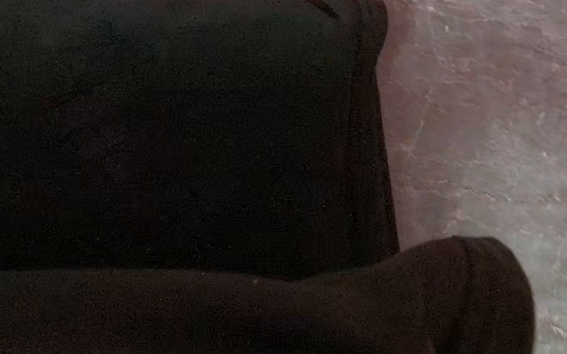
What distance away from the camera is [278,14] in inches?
10.24

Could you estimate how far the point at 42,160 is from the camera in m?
0.277

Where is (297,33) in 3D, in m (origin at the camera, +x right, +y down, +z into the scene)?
(0.009, -0.081, 0.260)

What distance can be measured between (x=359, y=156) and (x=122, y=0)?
0.165 metres

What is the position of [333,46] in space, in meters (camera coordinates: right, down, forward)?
(0.030, -0.074, 0.259)

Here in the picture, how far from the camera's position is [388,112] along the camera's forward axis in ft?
0.949

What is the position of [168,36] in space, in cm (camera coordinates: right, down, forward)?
(-6.4, -7.8, 27.1)

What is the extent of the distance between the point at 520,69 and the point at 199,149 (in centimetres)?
22.4

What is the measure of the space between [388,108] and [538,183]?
12.0 centimetres

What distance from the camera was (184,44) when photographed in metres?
0.270

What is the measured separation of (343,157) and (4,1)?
0.209 meters

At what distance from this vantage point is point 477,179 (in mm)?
287

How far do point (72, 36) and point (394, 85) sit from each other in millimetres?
192

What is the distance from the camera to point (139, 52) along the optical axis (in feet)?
0.896

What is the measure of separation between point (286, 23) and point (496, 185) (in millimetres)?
174

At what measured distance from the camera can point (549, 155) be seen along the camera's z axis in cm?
28.5

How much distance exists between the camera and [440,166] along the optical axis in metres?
0.288

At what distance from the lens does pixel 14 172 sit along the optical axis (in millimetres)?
277
